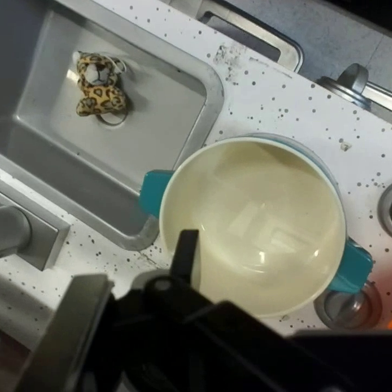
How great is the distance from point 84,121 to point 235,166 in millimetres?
241

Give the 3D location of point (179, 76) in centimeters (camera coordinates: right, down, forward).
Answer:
(-1.5, -11.5, 38.9)

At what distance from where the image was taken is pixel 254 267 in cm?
29.0

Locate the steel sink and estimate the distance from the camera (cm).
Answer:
(52,103), 47.9 cm

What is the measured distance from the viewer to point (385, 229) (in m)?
0.290

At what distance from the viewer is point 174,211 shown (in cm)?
28.5

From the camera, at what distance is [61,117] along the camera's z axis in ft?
1.559

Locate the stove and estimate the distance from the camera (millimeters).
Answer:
[384, 163], 285 millimeters

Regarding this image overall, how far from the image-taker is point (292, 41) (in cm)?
43.9

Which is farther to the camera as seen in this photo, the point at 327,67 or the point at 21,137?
the point at 327,67

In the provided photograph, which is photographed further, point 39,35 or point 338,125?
point 39,35

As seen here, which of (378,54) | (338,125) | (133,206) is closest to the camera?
(338,125)

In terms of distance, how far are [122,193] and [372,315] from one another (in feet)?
0.874

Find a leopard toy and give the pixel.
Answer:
(101,90)

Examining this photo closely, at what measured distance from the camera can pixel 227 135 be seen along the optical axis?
1.071 ft

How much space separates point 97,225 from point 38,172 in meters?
0.087

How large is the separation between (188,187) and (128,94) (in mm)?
191

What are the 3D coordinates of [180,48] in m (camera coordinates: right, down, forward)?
(-0.012, -0.121, 0.331)

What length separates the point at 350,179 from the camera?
296mm

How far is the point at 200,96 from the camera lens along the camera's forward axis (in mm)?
382
